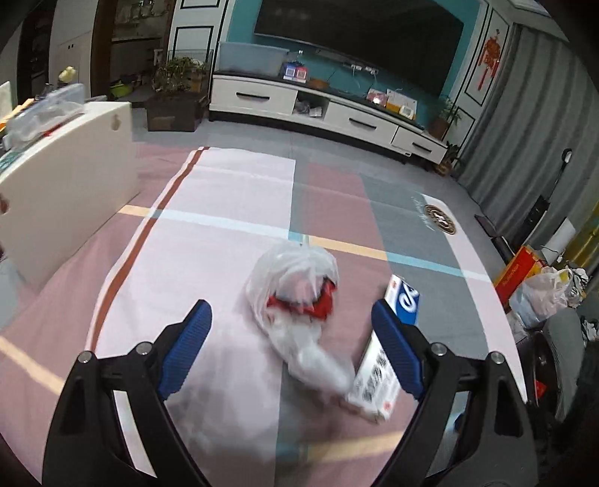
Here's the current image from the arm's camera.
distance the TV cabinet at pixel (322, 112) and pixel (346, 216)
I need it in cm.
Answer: 151.4 centimetres.
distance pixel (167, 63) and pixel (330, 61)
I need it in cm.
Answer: 124.2 centimetres.
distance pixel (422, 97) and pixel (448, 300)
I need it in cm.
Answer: 213.1 centimetres.
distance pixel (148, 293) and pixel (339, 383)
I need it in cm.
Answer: 15.8 centimetres.
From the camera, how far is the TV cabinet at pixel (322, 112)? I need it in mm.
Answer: 1496 millimetres.
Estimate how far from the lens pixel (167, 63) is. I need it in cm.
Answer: 112.9 centimetres.
